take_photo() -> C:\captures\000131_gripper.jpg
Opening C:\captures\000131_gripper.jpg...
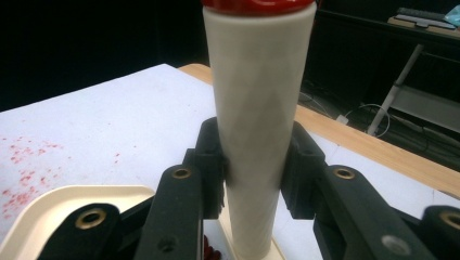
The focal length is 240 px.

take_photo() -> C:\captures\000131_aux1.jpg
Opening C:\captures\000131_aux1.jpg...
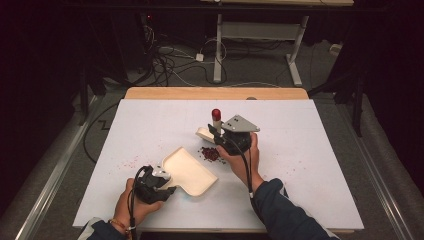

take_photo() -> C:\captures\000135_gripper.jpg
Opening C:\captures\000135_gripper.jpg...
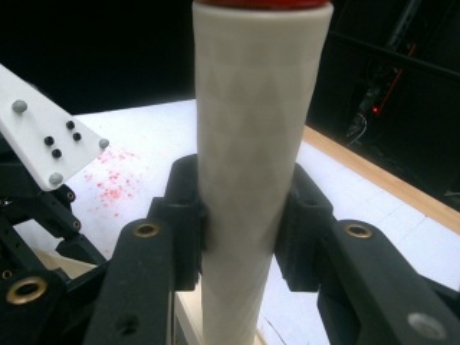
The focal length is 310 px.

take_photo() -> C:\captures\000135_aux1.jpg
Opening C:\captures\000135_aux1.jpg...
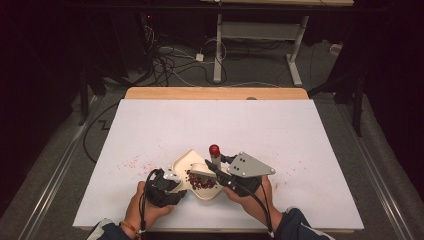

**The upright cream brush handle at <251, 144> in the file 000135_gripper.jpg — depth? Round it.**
0.07 m

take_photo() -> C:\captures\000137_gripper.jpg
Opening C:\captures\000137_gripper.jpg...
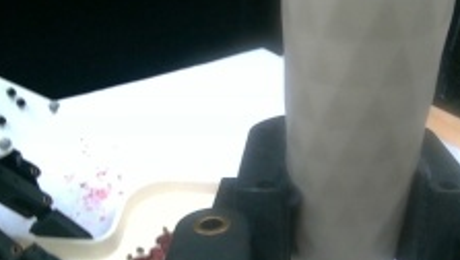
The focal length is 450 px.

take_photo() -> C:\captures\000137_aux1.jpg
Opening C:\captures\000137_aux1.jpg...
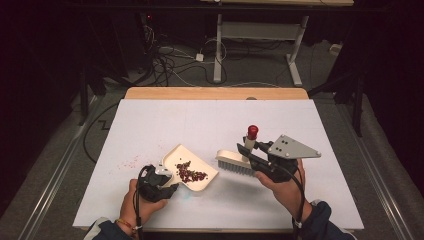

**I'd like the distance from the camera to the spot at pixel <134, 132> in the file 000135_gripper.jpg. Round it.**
0.43 m

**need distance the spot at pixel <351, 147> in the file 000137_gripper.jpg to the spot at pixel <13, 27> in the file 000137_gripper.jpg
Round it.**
1.17 m

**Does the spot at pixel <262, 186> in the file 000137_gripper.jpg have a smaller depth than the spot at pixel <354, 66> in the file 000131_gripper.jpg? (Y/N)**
Y

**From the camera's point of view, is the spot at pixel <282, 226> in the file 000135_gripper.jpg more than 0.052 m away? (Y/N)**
Y

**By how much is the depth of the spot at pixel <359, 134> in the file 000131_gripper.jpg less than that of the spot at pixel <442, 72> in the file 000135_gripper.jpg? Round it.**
0.55 m

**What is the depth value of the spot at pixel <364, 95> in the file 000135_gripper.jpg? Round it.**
1.82 m

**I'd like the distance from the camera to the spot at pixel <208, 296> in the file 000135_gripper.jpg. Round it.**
0.10 m

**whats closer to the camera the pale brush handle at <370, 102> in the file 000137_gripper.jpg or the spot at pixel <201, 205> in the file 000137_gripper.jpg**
the pale brush handle at <370, 102> in the file 000137_gripper.jpg

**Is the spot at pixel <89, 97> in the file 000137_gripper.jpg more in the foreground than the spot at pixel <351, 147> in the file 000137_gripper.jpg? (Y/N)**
N

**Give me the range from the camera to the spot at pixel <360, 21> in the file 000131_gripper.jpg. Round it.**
0.85 m

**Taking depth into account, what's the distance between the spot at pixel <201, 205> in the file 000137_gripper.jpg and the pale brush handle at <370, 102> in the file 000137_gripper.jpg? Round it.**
0.33 m

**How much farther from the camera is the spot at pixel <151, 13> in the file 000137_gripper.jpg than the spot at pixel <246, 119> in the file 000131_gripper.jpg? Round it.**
1.26 m

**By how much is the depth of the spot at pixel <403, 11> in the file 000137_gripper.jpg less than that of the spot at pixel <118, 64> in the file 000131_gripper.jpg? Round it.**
1.13 m

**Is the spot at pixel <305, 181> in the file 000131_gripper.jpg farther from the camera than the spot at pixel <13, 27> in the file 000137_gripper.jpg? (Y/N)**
N

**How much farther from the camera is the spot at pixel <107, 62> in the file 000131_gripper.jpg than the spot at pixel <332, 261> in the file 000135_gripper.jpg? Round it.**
1.06 m

